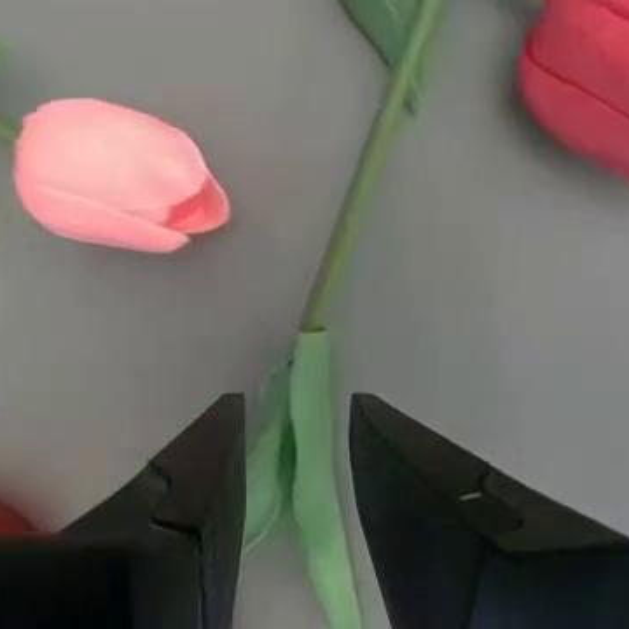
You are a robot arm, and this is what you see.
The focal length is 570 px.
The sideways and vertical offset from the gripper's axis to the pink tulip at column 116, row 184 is 3.9 cm left and 4.0 cm up.
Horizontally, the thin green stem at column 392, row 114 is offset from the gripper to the right.
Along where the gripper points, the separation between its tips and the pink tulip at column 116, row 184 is 2.7 cm.
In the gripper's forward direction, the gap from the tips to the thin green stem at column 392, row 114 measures 3.7 cm.
